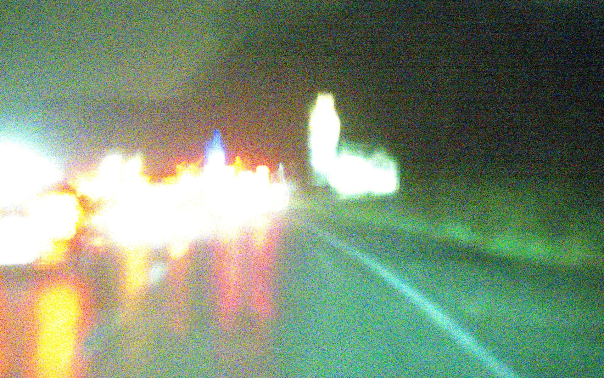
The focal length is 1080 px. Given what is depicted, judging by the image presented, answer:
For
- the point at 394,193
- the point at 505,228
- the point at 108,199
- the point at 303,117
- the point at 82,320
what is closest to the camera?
the point at 82,320

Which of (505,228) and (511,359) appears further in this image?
(505,228)

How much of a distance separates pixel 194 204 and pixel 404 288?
1806 centimetres

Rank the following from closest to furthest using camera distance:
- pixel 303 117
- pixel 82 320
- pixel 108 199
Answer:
pixel 82 320 < pixel 303 117 < pixel 108 199

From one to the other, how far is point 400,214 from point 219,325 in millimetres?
27907

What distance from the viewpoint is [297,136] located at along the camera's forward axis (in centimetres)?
4149

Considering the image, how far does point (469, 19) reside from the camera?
43.4 m

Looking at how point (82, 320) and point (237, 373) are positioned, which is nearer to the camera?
point (237, 373)

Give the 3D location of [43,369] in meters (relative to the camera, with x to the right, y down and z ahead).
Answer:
(-1.99, 1.42, 8.36)

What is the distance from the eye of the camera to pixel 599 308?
1356cm

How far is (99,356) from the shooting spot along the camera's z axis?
904 centimetres

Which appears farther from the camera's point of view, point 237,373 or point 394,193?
point 394,193

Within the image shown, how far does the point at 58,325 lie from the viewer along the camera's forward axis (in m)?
10.7

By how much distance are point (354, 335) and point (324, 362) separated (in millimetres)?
1221

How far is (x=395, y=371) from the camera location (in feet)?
28.2

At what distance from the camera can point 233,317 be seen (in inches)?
454

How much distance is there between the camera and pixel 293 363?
8.61 metres

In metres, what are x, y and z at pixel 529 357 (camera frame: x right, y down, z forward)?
(1.92, 1.43, 9.01)

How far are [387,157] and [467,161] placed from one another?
5593mm

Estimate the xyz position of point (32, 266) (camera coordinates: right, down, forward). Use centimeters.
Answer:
(-378, 113, 1522)

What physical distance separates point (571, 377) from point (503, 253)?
16.1 meters

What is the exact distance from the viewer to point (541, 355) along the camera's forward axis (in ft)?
30.5

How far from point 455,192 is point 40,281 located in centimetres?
1903
